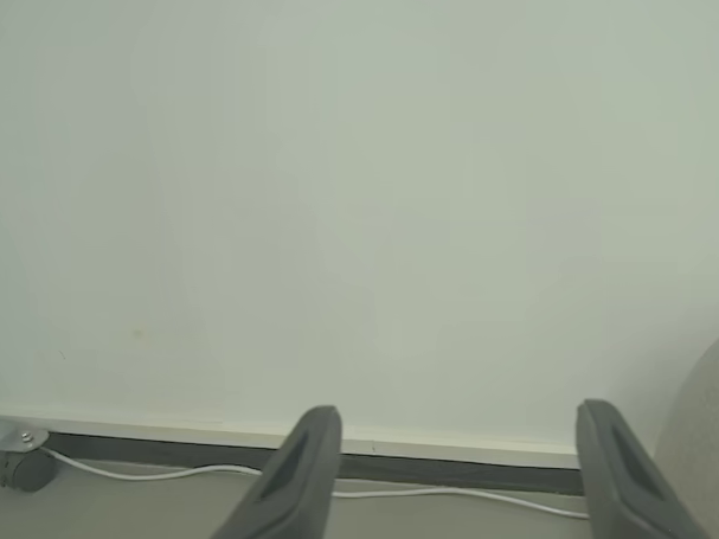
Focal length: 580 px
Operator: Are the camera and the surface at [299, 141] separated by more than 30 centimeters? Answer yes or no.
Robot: Yes.
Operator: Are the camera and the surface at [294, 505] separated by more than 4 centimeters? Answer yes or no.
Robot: Yes.
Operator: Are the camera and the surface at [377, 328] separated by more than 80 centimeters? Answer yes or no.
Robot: No.
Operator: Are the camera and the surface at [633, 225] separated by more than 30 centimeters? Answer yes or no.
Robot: Yes.
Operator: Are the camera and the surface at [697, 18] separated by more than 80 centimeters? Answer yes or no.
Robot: No.
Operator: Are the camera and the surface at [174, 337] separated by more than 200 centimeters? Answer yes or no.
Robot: No.
